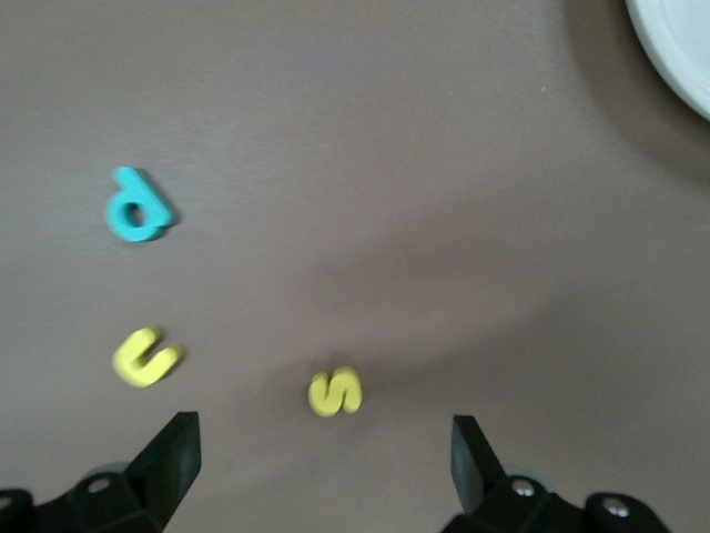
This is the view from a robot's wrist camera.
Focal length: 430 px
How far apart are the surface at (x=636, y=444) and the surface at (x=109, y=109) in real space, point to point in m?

Roughly 0.307 meters

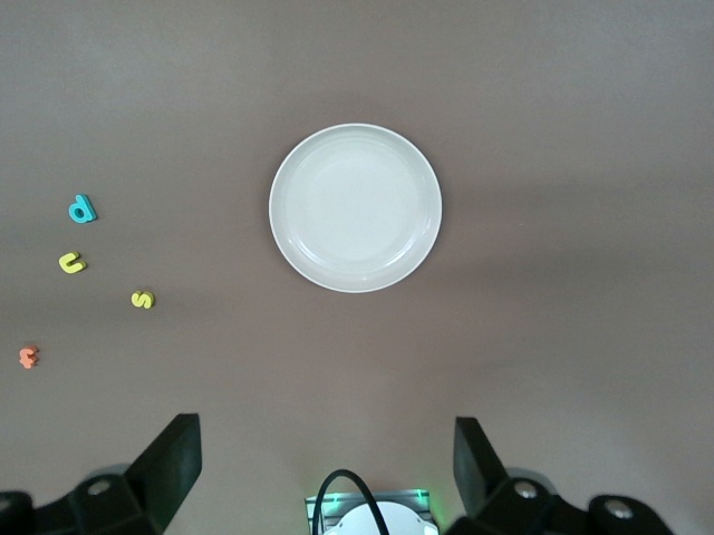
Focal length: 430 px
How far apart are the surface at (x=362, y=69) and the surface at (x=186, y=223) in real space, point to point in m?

Roughly 0.271 meters

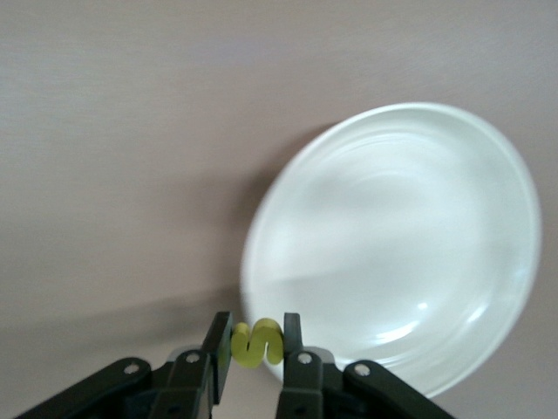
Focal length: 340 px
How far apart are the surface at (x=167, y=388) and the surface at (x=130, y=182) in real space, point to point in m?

Roughly 0.123 meters

